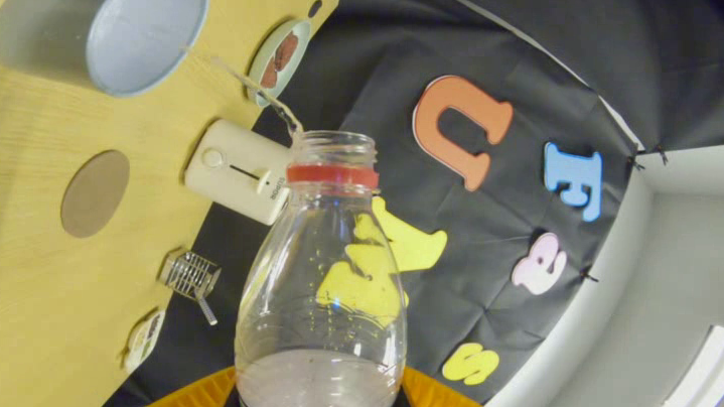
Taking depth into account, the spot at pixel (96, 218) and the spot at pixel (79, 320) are 20.3 centimeters apart.
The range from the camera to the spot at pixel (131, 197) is 35.3 centimeters.
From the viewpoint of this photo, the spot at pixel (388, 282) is 10.2 centimeters away.
